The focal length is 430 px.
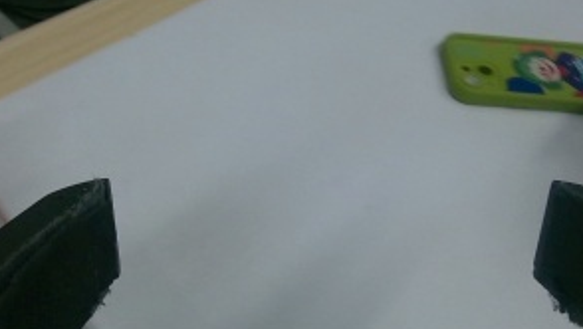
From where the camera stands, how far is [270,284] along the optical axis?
0.783 ft

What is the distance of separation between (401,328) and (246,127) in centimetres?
16.4

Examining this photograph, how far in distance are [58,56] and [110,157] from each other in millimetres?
152

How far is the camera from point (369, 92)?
335mm

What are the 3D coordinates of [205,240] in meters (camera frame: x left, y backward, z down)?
(0.051, -0.252, 0.045)

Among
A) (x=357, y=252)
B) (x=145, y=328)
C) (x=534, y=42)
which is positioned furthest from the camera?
(x=534, y=42)

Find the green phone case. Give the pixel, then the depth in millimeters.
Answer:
[544, 74], 343 millimeters

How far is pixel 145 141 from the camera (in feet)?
0.96

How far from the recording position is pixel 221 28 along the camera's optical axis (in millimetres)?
371

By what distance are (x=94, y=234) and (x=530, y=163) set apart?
304 millimetres

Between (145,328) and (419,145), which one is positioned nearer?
(145,328)

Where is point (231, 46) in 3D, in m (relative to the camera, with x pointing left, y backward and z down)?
(0.050, -0.358, -0.098)

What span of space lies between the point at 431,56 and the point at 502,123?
8.4 centimetres

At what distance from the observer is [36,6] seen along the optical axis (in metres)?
1.50

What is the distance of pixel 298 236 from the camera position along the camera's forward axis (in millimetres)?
257

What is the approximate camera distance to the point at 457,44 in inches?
14.25

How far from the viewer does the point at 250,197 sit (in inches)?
10.70

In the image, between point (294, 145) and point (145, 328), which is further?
point (294, 145)
